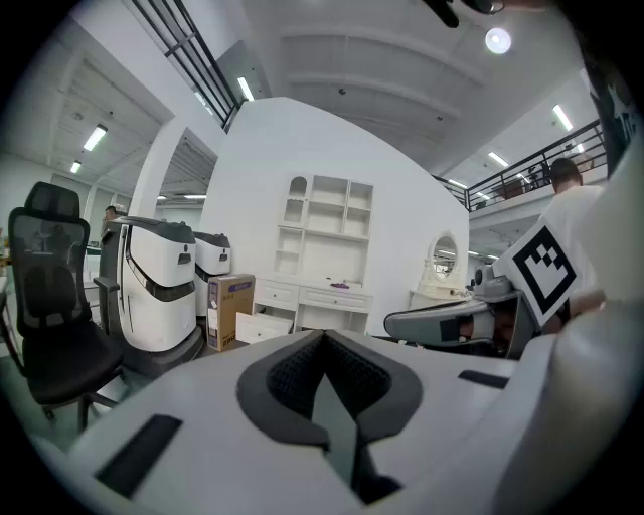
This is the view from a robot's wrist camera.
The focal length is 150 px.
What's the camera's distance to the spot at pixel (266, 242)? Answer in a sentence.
The distance from the camera to the spot at pixel (266, 242) comes out to 5.8 feet.

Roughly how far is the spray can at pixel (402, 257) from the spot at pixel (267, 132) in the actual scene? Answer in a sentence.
This image doesn't seem to have a spray can in it.

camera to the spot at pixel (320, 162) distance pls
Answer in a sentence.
Measured from the camera, the spot at pixel (320, 162) is 5.8 feet away.

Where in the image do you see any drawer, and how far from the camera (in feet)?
(264, 325), 3.1 feet

